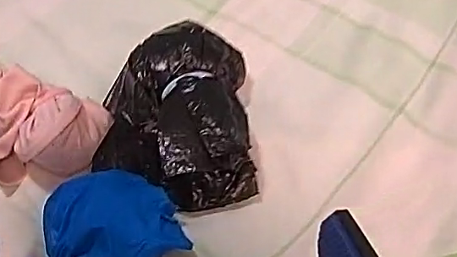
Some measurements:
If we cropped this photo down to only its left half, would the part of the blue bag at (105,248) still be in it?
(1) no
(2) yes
(2) yes
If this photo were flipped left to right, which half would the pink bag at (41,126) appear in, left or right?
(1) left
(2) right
(2) right
